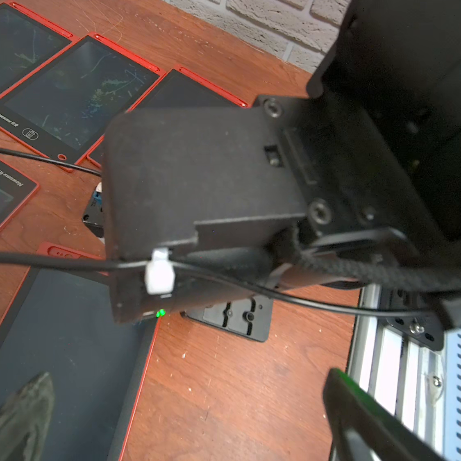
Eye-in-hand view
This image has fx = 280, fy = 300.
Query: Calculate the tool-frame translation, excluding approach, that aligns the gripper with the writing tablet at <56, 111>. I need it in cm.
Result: left: 17.8 cm; up: 4.6 cm
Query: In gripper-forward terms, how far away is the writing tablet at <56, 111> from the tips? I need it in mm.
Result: 322 mm
